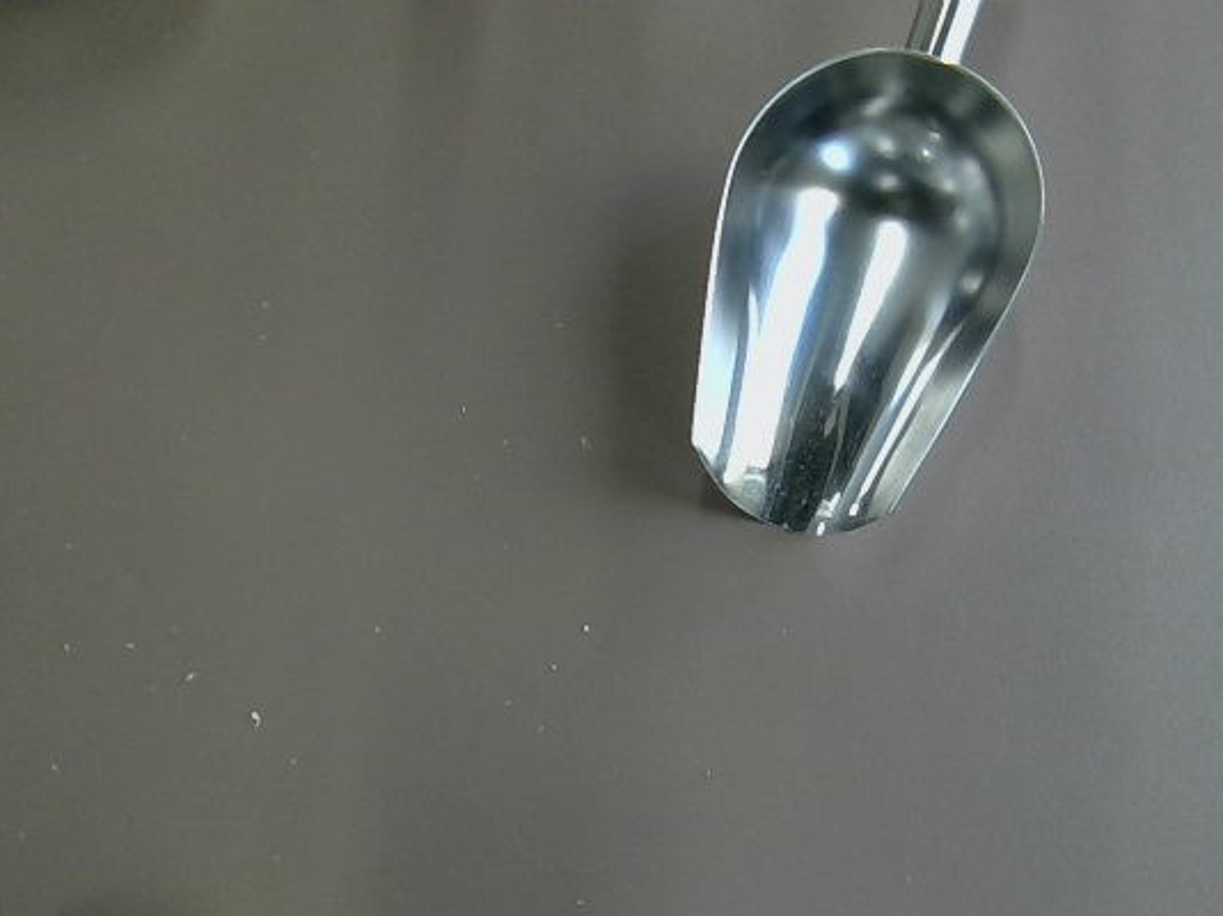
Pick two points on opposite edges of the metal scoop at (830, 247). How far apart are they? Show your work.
Real size ≈ 9.3 cm
Edge pixels: (721, 211), (1008, 306)
Size in pixels = √((1008 - 721)² + (306 - 211)²) = 302 px
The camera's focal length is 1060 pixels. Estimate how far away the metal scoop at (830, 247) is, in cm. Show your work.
Distance from the camera = focal length × real size / size in pixels = 1060 × 9.3 / 302 = 32.6 cm
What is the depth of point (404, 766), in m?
0.345
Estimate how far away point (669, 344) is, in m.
0.364
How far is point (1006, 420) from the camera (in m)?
0.352
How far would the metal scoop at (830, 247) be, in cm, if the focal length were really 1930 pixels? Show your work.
Distance from the camera = focal length × real size / size in pixels = 1930 × 9.3 / 302 = 59.4 cm
